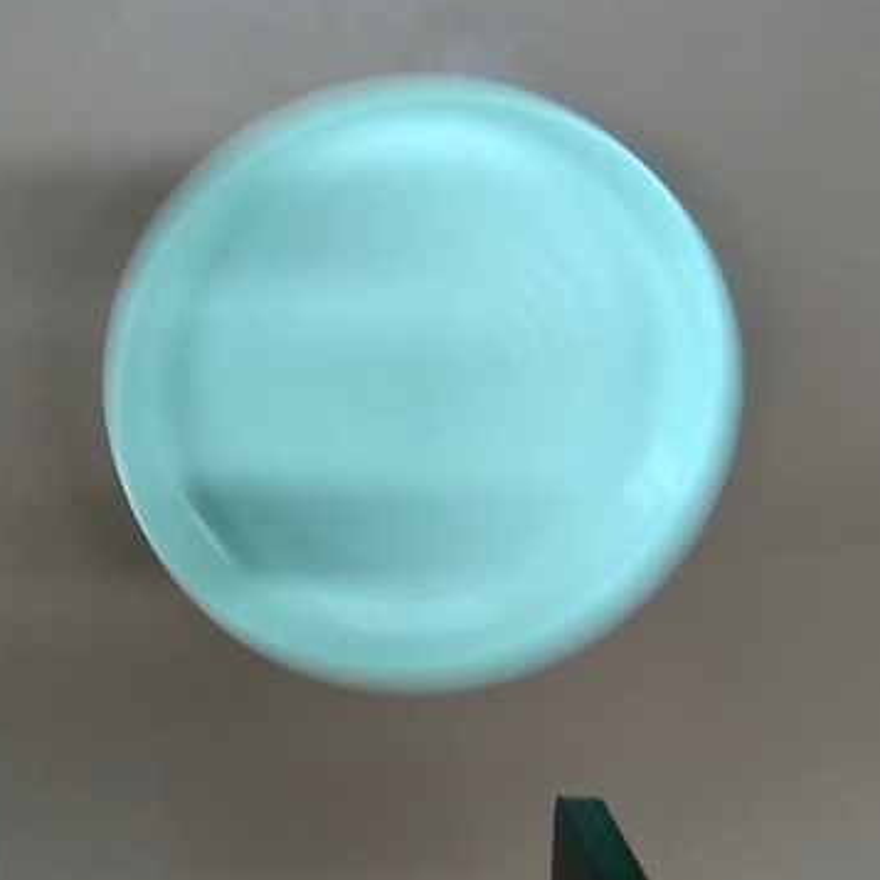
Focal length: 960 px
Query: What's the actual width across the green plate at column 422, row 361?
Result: approx. 0.189 m
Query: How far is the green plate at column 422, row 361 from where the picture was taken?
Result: approx. 0.293 m
